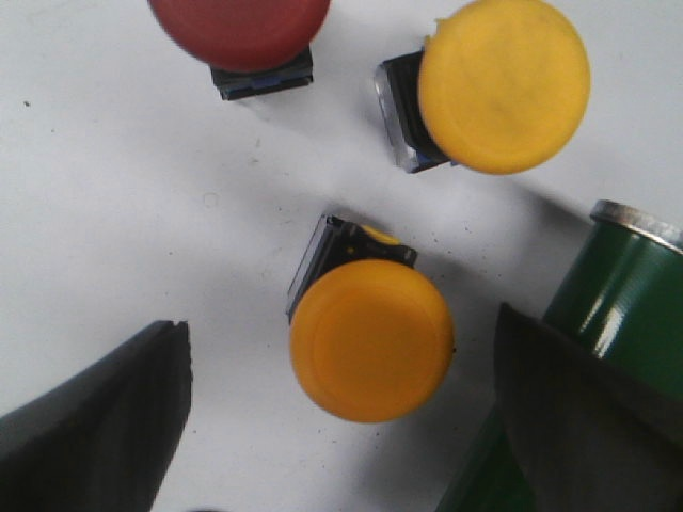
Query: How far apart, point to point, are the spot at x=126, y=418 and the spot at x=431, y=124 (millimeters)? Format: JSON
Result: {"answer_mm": 83}
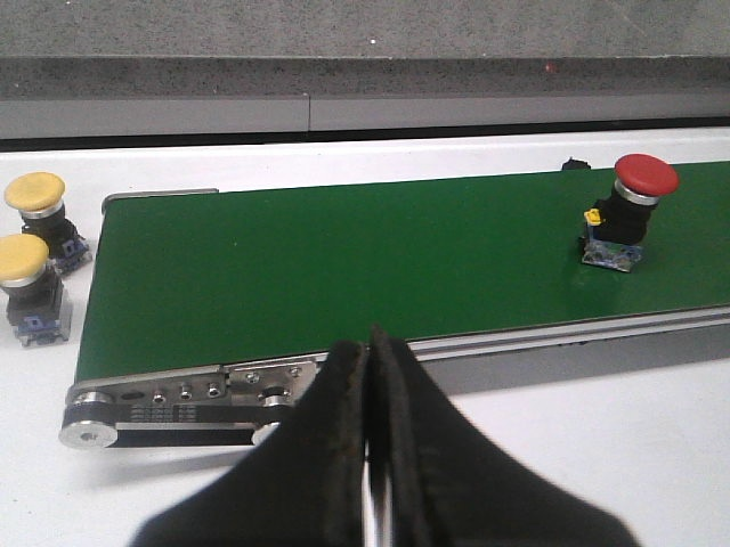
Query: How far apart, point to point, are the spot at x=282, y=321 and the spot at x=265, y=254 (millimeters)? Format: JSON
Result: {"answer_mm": 57}
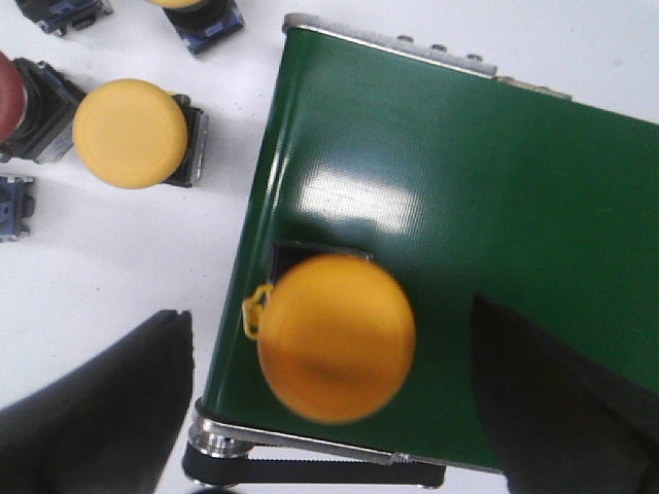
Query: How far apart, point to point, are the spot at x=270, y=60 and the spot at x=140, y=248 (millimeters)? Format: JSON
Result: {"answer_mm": 114}
